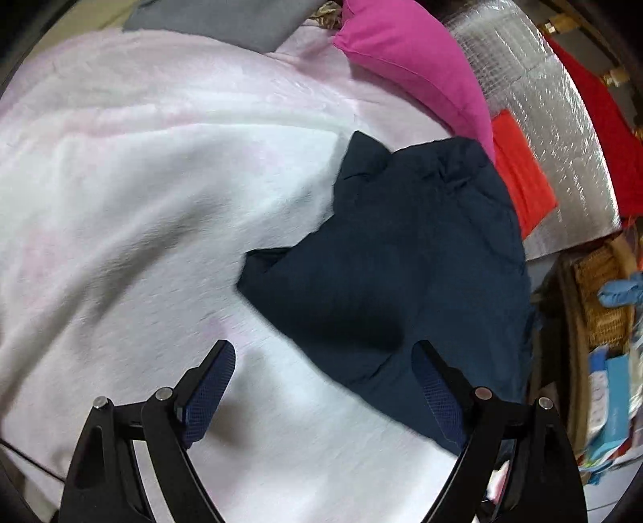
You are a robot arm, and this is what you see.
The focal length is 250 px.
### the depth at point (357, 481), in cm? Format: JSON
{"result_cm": 12.7}

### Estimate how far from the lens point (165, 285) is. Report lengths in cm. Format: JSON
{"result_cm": 10.6}

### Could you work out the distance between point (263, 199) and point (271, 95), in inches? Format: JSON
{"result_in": 5.2}

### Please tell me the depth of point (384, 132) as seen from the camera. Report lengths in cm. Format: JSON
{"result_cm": 31.1}

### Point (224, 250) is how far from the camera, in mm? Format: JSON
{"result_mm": 129}

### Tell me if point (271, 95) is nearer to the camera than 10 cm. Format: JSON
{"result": false}

